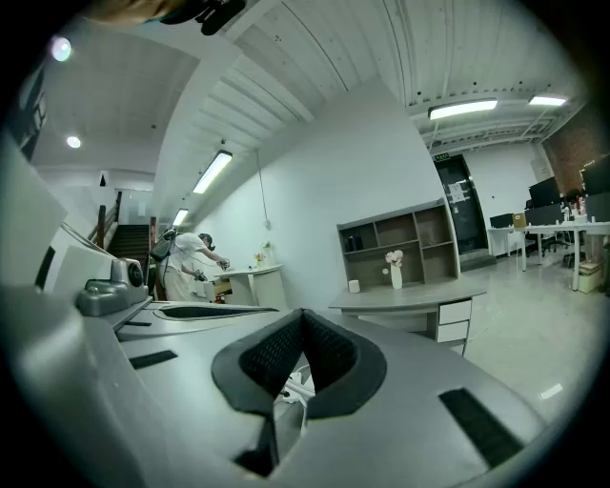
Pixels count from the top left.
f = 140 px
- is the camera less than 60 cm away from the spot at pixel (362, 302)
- No
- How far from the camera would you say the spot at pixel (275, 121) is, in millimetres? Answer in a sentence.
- The spot at pixel (275, 121) appears at a camera distance of 1604 mm.
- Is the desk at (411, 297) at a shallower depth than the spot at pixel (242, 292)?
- Yes
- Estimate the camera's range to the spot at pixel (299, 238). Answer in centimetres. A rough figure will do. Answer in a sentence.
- The estimated depth of the spot at pixel (299, 238) from the camera is 162 cm.
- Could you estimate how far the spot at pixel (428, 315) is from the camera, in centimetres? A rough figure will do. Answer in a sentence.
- The distance from the camera to the spot at pixel (428, 315) is 85 cm.
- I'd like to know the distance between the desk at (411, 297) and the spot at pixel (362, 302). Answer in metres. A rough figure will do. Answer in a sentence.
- In the real scene, the desk at (411, 297) and the spot at pixel (362, 302) are separated by 0.32 m, point to point.
